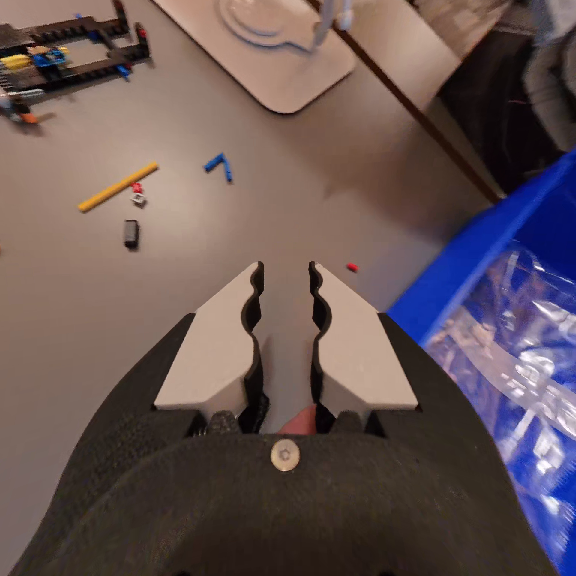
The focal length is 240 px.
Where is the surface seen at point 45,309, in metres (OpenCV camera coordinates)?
(-0.172, 0.015, 0.171)

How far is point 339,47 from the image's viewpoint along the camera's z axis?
31.1 centimetres

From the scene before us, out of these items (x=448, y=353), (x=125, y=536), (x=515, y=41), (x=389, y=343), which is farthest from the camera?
(x=515, y=41)

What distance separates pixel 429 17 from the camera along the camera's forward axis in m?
1.816

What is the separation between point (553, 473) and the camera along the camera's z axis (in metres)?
0.202

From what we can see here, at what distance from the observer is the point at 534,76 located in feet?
0.875

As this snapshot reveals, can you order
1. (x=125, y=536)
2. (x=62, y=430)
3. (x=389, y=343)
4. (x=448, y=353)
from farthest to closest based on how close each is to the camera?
(x=448, y=353)
(x=62, y=430)
(x=389, y=343)
(x=125, y=536)

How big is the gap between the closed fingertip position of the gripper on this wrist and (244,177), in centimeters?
13.4

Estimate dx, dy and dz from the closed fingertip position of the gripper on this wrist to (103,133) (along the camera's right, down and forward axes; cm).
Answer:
(-16.2, -12.0, 5.9)

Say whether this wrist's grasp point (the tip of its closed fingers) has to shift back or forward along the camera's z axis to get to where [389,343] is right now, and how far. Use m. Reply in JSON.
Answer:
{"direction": "back", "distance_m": 0.072}

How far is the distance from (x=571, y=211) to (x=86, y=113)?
1.537 feet

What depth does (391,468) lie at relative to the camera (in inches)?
1.87

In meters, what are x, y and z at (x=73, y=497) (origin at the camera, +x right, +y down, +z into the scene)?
(-0.041, 0.040, 0.046)

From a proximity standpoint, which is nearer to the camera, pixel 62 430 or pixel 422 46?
pixel 62 430

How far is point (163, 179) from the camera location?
21.6 cm

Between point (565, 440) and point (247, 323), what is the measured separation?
1.019ft

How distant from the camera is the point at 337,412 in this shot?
7.2 centimetres

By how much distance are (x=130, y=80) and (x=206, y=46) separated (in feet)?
0.300

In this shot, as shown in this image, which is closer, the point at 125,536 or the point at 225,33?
the point at 125,536

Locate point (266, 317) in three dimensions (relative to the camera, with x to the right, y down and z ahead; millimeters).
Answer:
(-19, 26, 212)

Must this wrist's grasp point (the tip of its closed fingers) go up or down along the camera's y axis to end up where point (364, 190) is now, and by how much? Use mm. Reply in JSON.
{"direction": "up", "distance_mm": 96}

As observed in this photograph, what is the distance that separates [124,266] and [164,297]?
39 mm

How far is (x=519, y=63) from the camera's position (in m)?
0.272

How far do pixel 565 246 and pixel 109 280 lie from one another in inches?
17.71

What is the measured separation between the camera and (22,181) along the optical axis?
0.186 metres

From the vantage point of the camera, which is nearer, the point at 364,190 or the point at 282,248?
the point at 282,248

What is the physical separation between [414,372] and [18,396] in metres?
0.233
